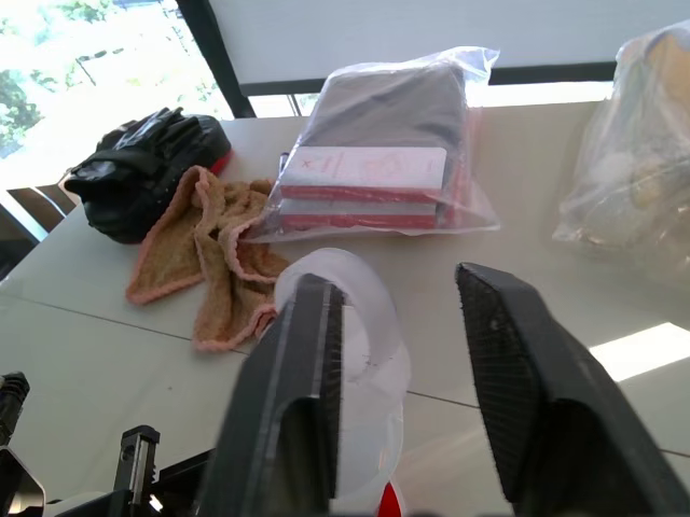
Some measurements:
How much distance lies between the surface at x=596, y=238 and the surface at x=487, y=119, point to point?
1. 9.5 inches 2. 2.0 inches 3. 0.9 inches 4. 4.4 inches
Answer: 1
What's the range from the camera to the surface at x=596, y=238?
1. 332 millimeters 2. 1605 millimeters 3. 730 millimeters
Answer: 1
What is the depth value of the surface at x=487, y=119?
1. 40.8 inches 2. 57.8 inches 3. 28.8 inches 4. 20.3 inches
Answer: 4
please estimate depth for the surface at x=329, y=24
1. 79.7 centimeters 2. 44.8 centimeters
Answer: 1
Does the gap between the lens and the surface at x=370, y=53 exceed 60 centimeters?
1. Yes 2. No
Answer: 1
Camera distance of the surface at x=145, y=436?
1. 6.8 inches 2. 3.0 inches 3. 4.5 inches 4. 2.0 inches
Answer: 1
